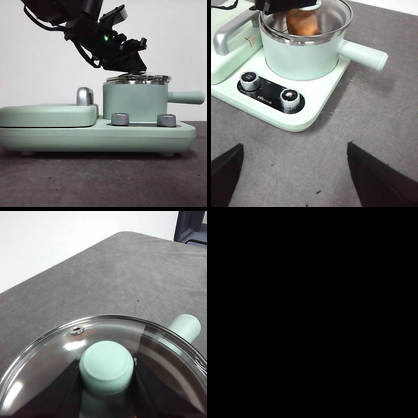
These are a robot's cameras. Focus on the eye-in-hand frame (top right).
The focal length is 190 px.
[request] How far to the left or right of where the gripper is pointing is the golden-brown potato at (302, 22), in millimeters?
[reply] 13 millimeters right
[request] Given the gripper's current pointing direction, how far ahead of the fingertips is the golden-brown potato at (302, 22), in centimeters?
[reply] ~26.9 centimeters
